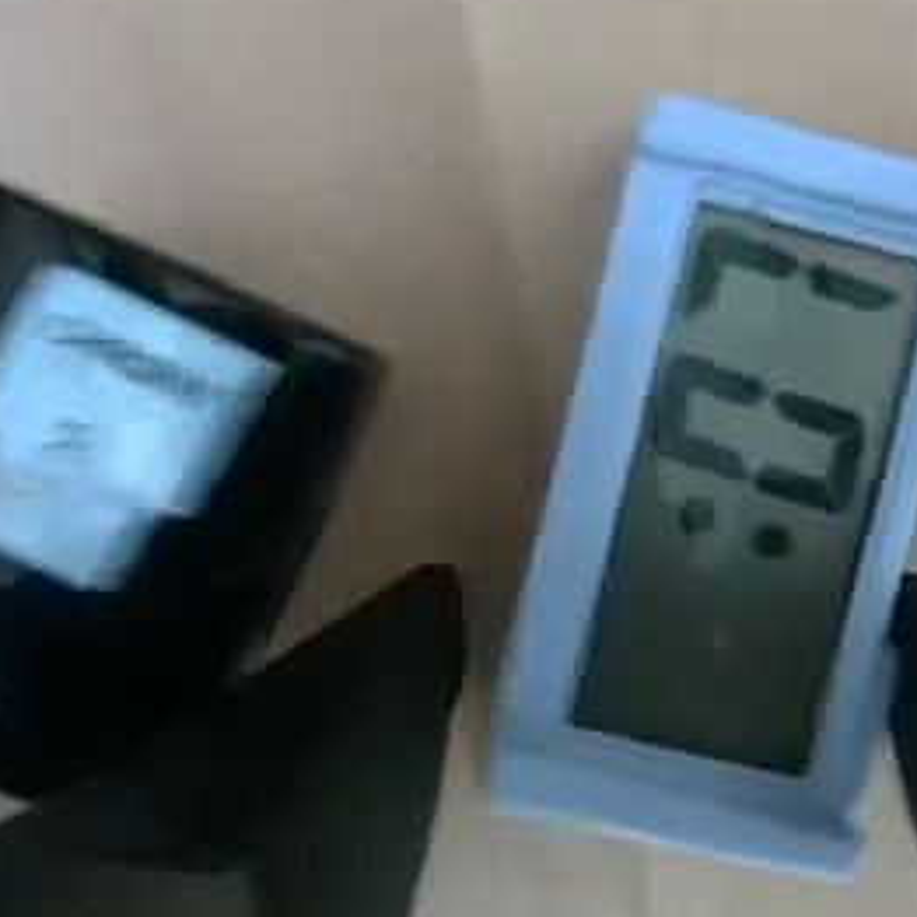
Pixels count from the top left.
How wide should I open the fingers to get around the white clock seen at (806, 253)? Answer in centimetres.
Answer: 2.9
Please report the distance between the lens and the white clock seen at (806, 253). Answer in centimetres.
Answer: 8.8
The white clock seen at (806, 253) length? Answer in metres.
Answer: 0.055
